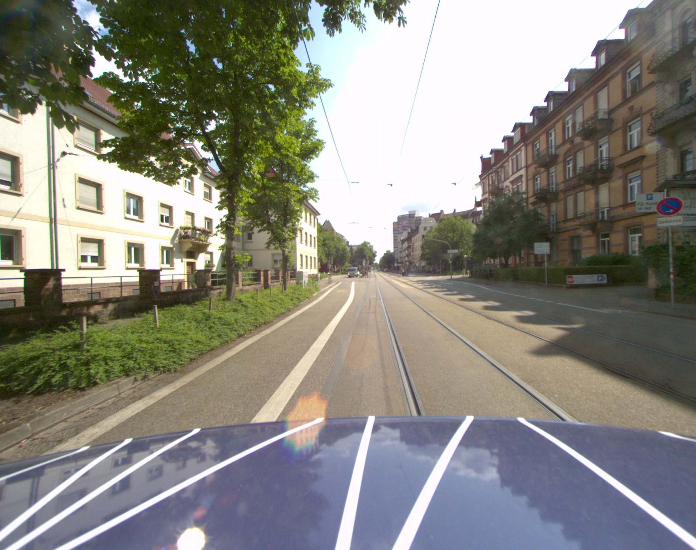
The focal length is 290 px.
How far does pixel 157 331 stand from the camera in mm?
6026

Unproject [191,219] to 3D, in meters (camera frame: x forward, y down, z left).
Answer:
(24.70, -4.47, 12.45)

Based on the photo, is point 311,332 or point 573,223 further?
point 573,223

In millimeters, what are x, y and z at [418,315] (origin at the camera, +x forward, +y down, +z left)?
(10467, 1468, -2651)

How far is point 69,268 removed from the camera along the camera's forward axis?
15.1 metres

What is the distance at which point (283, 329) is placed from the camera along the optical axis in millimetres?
8847

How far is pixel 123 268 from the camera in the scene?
1810 cm

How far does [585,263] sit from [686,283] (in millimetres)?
12010

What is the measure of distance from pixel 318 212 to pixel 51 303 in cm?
3653

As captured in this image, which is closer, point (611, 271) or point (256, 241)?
point (611, 271)

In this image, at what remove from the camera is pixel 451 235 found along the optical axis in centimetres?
6387

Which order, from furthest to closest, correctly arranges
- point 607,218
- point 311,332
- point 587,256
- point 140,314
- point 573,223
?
point 573,223 → point 587,256 → point 607,218 → point 140,314 → point 311,332

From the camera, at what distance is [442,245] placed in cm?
5995

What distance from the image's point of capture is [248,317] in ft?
28.9

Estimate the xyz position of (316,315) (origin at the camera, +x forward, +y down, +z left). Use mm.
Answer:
(11279, 1529, 1127)

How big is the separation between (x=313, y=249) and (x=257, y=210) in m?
25.5

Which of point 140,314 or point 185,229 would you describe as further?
point 185,229

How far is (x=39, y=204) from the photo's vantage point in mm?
13919

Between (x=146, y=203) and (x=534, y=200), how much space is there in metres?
34.7

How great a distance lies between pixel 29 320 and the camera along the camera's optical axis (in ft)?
26.0

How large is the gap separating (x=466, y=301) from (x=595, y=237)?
52.5ft

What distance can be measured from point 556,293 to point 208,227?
2769 centimetres

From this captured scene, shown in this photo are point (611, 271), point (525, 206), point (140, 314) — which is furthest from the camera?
point (525, 206)
